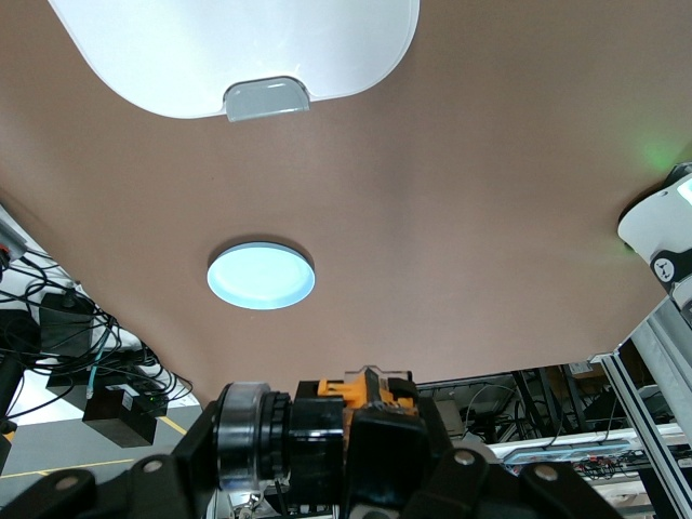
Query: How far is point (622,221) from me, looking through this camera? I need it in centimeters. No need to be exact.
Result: 70 centimeters
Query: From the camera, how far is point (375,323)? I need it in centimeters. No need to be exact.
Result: 91 centimeters
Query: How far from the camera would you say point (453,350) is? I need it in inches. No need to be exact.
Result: 41 inches
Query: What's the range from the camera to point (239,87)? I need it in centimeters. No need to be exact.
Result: 31 centimeters
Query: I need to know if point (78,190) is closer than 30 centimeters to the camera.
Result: no
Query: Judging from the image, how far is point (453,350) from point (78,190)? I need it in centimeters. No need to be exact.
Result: 86 centimeters
